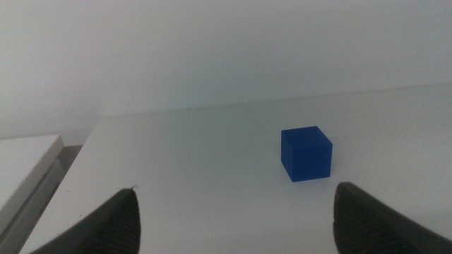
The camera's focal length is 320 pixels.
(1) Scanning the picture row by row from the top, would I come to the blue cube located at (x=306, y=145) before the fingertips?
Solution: yes
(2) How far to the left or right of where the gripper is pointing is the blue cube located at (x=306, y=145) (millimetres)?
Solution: 95 millimetres to the right
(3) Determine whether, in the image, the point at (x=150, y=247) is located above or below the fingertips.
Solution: below
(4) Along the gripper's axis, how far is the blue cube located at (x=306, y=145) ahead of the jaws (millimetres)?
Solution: approx. 252 millimetres
